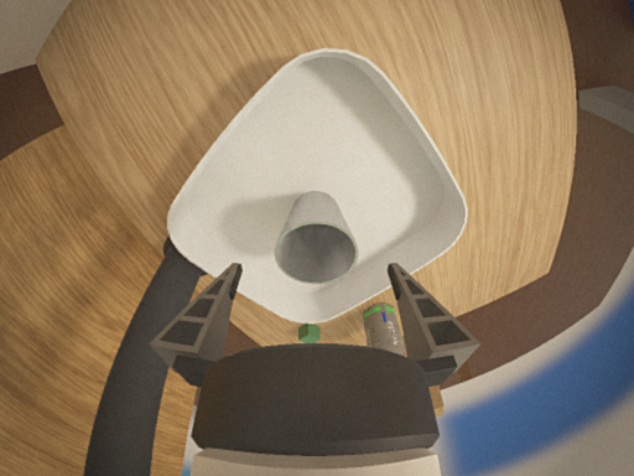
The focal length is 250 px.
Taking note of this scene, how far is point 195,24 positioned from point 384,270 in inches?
16.04

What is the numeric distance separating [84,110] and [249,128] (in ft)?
0.881

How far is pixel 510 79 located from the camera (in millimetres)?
204

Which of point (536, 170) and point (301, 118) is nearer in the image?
point (301, 118)

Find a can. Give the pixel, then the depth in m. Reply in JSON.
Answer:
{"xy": [383, 329], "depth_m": 0.406}

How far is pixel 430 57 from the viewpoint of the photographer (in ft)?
0.672

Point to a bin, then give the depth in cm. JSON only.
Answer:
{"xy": [333, 156], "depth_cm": 28.1}

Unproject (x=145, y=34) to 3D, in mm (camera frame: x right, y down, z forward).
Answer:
(-201, -239, 169)

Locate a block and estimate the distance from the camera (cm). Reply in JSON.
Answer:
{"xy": [308, 334], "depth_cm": 46.7}

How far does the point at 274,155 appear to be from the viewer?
27.8 centimetres

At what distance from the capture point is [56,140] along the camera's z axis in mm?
400

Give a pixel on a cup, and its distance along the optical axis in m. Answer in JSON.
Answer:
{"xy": [316, 242], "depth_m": 0.325}

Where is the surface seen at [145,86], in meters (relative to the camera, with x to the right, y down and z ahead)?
(-0.209, -0.185, 0.210)

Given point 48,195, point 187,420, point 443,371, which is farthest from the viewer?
point 187,420

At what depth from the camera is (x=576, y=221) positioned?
4.163 feet

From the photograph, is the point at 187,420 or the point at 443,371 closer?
the point at 443,371

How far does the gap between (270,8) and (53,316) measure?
0.732m

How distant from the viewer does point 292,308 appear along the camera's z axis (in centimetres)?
39.5

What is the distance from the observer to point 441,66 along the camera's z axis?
210mm

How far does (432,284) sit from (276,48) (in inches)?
17.72

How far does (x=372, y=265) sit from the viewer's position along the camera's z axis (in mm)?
380
